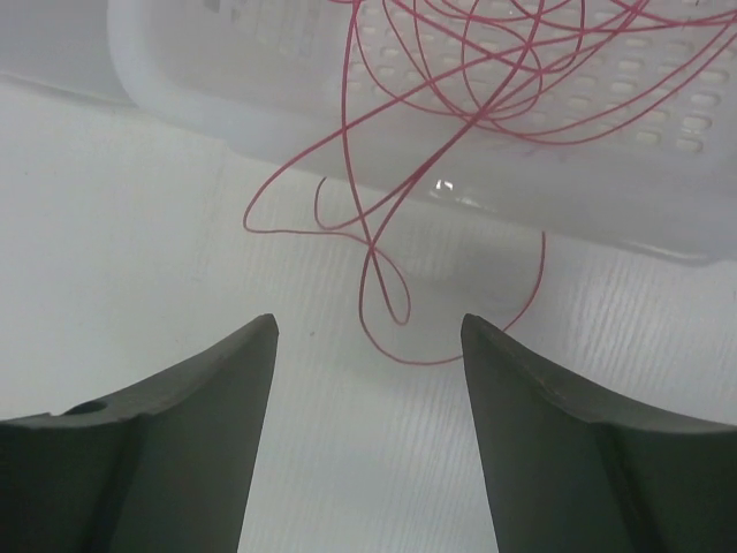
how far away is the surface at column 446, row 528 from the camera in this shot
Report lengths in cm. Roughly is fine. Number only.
24
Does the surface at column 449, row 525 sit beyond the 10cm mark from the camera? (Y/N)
Y
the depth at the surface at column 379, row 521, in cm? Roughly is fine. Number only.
25
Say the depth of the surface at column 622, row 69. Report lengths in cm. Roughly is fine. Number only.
20
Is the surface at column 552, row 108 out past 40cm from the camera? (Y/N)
N
